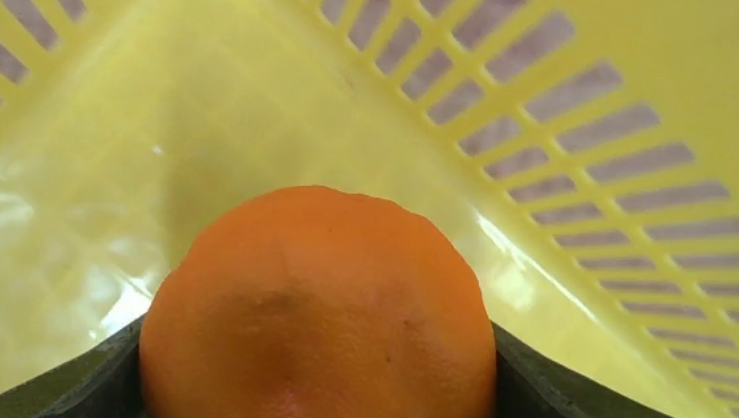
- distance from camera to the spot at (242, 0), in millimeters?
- About 234 millimeters
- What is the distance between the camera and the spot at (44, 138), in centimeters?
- About 21.4 centimeters
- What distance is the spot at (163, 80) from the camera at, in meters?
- About 0.225 meters
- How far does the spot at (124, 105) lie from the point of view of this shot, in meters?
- About 0.221 meters
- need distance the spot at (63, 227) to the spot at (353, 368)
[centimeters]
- About 16.7 centimeters
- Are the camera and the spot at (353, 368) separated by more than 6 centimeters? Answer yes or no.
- Yes
